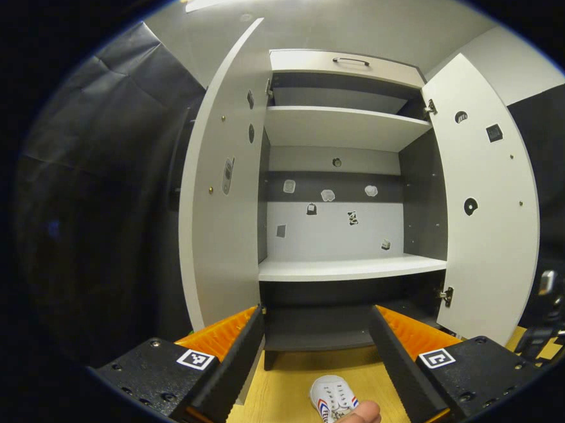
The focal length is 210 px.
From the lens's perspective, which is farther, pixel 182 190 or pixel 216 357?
pixel 182 190

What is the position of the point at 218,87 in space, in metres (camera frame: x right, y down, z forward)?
(-0.075, -0.149, 0.174)

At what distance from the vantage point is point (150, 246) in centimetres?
66.2

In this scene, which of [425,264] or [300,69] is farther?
[300,69]

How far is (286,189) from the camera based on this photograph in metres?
0.73

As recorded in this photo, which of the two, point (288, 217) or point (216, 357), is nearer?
point (216, 357)

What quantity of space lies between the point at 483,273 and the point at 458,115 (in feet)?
1.38

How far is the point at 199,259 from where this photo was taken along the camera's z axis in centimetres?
16.7

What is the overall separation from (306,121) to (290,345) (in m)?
0.67

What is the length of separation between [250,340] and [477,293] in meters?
0.45

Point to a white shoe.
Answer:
[332, 395]

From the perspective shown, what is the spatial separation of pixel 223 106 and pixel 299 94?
1.797 ft

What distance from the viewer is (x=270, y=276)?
15.80 inches

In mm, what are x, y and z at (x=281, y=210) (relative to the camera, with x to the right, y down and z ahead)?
(-3, -3, 725)

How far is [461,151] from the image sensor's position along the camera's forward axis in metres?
0.32

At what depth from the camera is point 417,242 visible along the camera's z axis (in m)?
0.56

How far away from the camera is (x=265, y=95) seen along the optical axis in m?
0.43

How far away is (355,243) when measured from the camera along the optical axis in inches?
27.41
